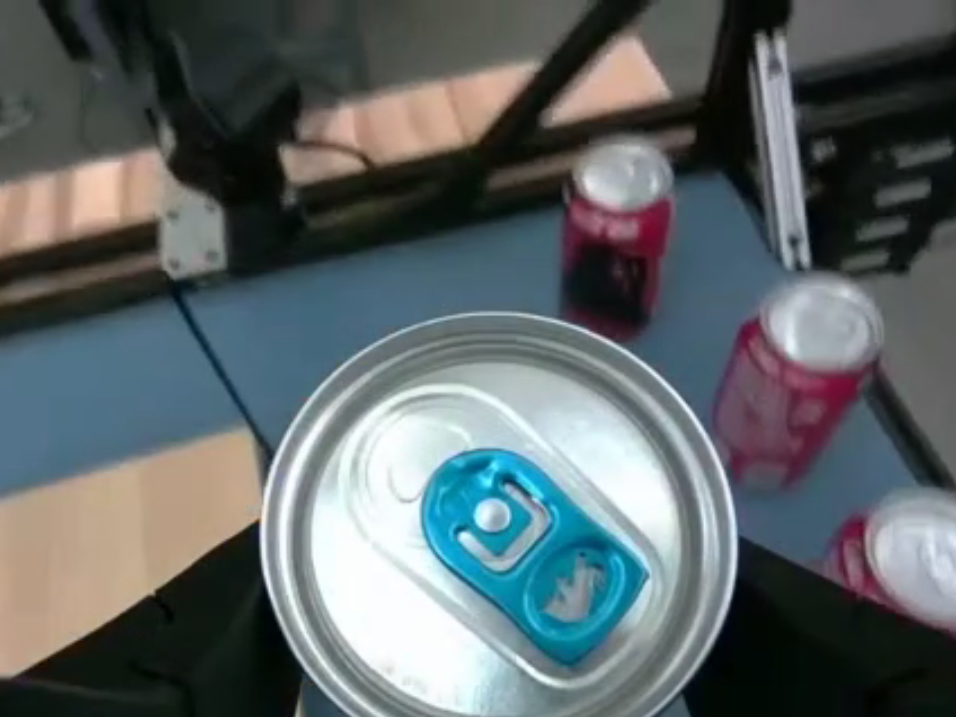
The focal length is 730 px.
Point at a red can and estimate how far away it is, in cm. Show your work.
Pixel: (810, 341)
Endpoints: (735, 342), (843, 415)
Apparent span = √((843 − 735)² + (415 − 342)²) = 130 px
Real span ≈ 6.1 cm
Distance = focal length × real span / apparent span = 730 × 6.1 / 130 = 34.3 cm
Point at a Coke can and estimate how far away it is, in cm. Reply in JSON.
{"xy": [921, 555], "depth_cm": 28.2}
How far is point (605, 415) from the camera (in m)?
0.09
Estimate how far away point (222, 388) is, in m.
0.52
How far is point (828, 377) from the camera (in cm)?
33.3
